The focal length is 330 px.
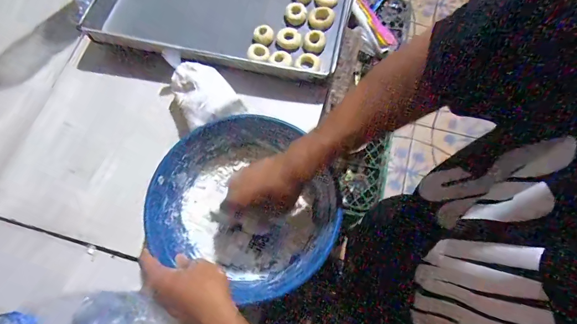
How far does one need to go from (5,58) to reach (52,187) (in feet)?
1.170

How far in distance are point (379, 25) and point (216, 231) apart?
67.3cm

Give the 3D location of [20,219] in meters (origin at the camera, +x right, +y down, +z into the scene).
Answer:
(-0.431, 0.092, 0.527)

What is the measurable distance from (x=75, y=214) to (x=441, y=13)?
192.3 cm

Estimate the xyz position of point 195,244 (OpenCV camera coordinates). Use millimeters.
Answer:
(-143, 127, 502)

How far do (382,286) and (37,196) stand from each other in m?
0.561

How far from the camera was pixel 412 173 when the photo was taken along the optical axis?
156.6 centimetres

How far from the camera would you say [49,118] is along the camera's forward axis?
0.607 m

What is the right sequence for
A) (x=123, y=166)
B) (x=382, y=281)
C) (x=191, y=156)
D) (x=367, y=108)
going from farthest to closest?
(x=123, y=166), (x=191, y=156), (x=367, y=108), (x=382, y=281)

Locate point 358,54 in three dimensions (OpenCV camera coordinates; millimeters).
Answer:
(178, -274, 833)

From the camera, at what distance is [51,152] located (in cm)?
57.8

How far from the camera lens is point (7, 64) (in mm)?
696

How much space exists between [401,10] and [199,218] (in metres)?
0.786

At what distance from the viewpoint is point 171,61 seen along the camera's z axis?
0.583 metres

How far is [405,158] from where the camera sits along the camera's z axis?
1569 mm

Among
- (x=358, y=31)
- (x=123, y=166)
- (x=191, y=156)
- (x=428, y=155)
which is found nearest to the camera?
(x=191, y=156)

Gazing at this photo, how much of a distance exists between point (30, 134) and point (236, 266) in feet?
1.508

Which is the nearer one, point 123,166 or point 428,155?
point 123,166

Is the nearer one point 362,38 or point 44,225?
point 44,225

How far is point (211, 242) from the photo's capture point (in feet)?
1.657

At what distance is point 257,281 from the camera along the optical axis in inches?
18.21

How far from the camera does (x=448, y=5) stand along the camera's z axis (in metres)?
1.960

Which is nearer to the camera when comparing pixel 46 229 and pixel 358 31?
pixel 46 229
